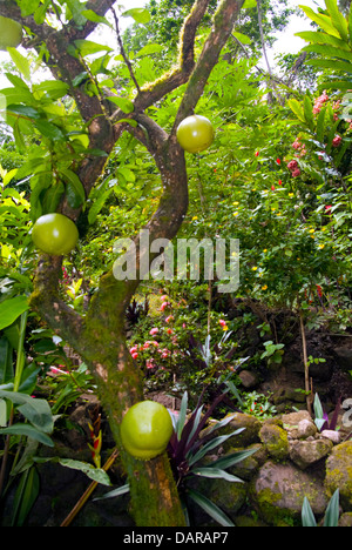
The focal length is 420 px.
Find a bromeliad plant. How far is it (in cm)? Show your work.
Location: (197, 449)
Opposite edges: (185, 391), (217, 522)
Apparent span = √((217 − 185)² + (522 − 391)²) = 135 px
Physical span ≈ 50.8 cm
Distance from the camera = focal length × physical span / apparent span = 420 × 50.8 / 135 = 158.0 cm
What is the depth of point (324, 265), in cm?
236.4
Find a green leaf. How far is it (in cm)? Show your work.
Location: (25, 496)
Opposite edges: (17, 525), (33, 465)
Apparent span = √((33 − 17)² + (525 − 465)²) = 62 px
Physical span ≈ 20.8 cm
Distance from the camera = focal length × physical span / apparent span = 420 × 20.8 / 62 = 140.9 cm
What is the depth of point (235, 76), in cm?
204.2
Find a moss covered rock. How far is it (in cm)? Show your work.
Location: (285, 493)
Opposite edges: (249, 491), (325, 495)
Apparent span = √((325 − 249)² + (495 − 491)²) = 76 px
Physical span ≈ 27.0 cm
Distance from the camera = focal length × physical span / apparent span = 420 × 27.0 / 76 = 149.2 cm
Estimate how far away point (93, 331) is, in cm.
132.8
